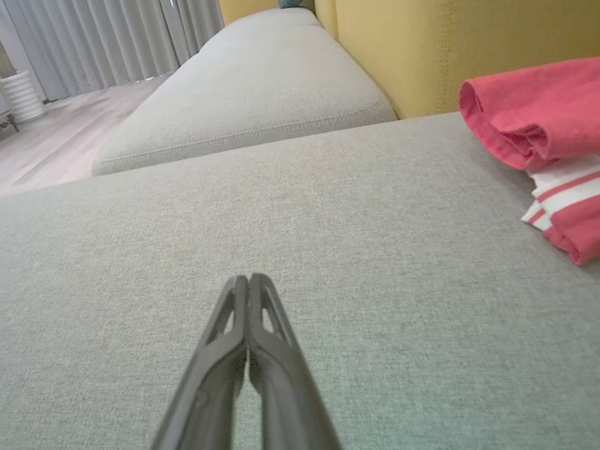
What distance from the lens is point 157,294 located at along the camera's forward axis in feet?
0.721

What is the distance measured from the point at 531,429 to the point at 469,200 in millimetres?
149

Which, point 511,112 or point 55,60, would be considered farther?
point 55,60

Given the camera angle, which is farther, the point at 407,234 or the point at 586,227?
the point at 407,234

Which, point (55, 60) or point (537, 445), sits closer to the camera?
point (537, 445)

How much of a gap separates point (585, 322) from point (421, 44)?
19.22 inches

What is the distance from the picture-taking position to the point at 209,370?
0.068 metres

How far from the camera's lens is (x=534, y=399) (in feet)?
0.500

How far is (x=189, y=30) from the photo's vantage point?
3408 millimetres

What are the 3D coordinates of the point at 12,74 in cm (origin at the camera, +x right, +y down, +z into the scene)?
(-241.3, -128.8, 287.1)

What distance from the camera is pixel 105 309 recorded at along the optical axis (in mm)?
214

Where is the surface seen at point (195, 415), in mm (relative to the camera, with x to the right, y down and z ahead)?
(-18, 33, 59)

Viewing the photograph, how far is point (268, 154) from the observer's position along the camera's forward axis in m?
0.393

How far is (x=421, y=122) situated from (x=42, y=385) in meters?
0.401

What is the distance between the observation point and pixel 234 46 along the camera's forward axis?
128.0 cm

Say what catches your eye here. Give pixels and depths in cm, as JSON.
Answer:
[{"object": "yellow backrest", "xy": [513, 25], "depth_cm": 49.8}]

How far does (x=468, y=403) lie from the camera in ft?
0.501

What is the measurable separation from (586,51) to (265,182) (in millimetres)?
462
